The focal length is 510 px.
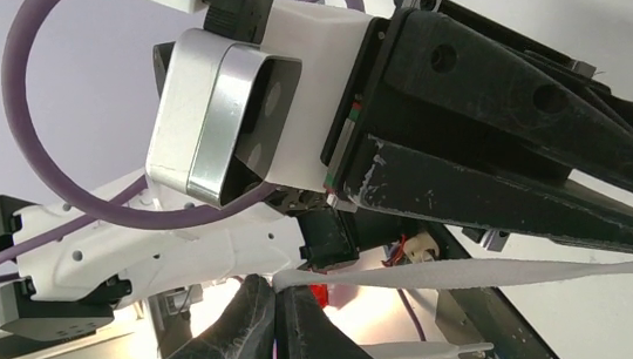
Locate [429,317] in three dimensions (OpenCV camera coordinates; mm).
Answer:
(137, 168, 613)

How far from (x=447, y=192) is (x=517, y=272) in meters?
0.030

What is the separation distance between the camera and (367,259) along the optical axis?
0.642 metres

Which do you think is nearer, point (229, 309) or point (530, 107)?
point (229, 309)

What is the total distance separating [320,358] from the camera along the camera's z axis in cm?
7.9

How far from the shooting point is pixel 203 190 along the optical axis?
0.444 ft

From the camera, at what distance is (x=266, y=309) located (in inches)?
4.27

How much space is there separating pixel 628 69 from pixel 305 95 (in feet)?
0.681

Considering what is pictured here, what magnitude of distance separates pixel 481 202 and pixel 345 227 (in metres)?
0.418

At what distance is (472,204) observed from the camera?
0.156 meters

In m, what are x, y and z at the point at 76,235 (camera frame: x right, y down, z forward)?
(-0.167, 0.039, 0.340)

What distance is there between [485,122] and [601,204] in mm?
42

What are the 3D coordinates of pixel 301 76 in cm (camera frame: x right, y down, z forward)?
(-0.5, -3.1, 15.4)

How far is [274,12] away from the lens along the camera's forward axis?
0.478ft

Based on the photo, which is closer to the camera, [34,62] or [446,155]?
[446,155]

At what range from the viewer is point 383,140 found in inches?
6.15

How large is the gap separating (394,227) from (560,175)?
435mm

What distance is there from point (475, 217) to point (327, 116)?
0.055 m

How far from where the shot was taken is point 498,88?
0.483 ft

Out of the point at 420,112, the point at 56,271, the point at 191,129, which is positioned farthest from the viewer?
the point at 56,271

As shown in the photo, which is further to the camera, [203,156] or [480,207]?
[480,207]

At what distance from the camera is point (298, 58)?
0.497 ft

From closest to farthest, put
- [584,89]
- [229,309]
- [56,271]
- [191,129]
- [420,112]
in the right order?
[229,309] < [191,129] < [420,112] < [584,89] < [56,271]
